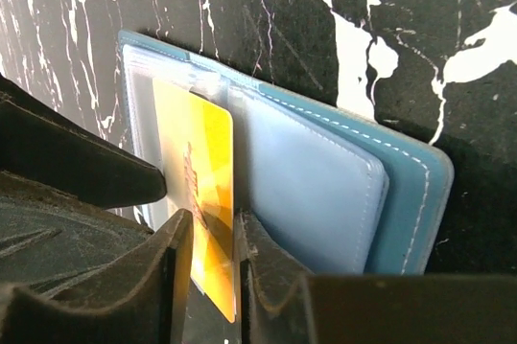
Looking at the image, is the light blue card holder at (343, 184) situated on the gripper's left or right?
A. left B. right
B.
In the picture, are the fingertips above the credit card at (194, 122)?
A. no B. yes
A.
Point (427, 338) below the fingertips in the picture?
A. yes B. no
A.
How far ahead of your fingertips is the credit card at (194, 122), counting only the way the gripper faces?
2.4 cm.
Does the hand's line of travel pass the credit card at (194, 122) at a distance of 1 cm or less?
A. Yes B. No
B.
